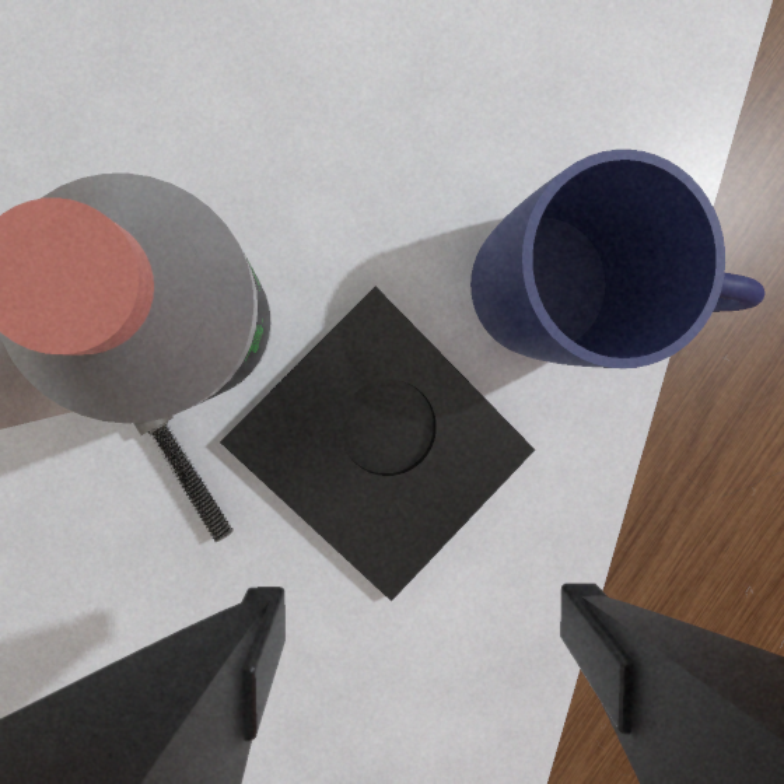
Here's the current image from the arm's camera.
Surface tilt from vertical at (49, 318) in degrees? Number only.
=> 90
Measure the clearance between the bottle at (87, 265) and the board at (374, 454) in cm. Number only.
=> 1.1
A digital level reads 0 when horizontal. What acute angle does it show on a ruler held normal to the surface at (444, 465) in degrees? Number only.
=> 90
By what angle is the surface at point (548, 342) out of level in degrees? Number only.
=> 89
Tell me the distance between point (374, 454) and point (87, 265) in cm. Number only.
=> 18.6
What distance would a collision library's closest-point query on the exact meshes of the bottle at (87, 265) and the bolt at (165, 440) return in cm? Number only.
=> 0.4
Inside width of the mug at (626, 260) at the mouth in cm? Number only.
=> 7.0
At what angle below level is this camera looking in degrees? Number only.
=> 81
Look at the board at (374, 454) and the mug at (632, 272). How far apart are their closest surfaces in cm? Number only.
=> 2.3
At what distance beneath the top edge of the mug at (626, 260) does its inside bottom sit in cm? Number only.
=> 7.7
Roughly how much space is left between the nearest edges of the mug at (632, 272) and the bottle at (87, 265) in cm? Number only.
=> 9.0
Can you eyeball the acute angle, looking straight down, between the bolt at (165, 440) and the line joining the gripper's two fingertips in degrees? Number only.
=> 61
